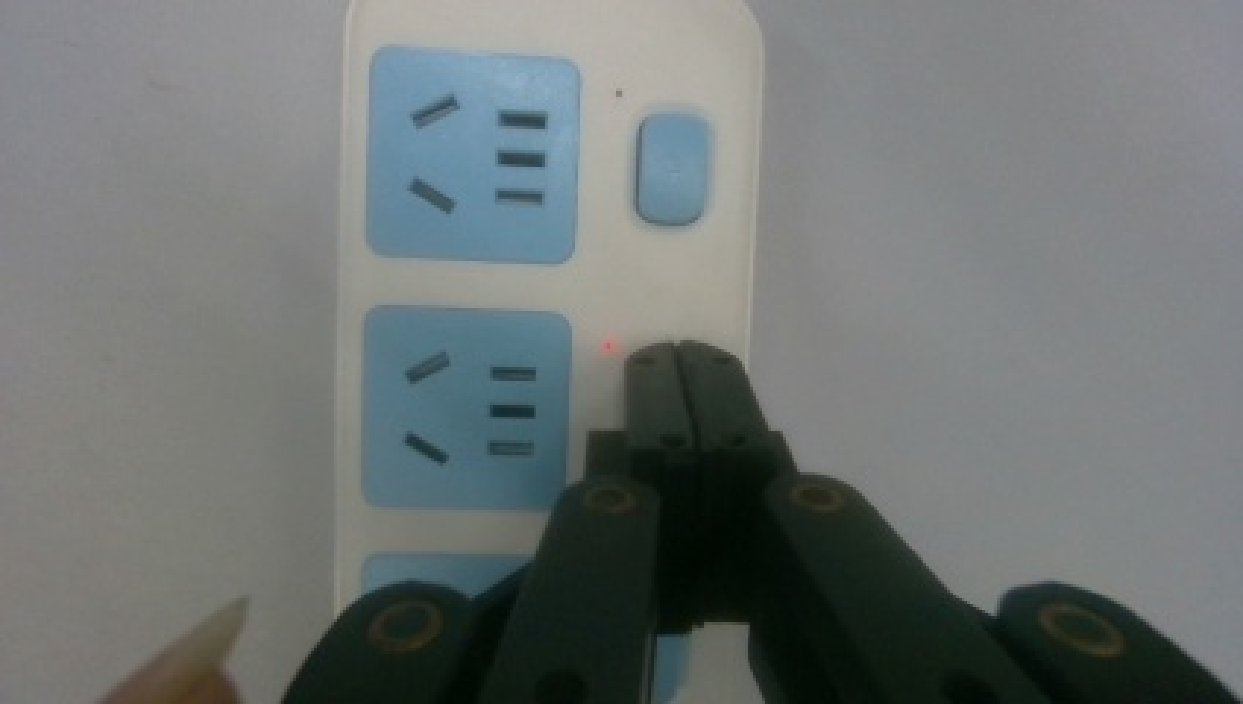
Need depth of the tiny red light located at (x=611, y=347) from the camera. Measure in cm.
The depth is 10.8 cm.
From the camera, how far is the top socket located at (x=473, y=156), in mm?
Approximately 105 mm.
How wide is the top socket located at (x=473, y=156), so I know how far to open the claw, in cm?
I'd estimate 3.4 cm.
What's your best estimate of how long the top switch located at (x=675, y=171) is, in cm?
Around 1.8 cm long.
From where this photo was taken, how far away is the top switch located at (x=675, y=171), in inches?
Looks like 4.2 in.
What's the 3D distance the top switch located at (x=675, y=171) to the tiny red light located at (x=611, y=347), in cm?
I'd say 3.1 cm.
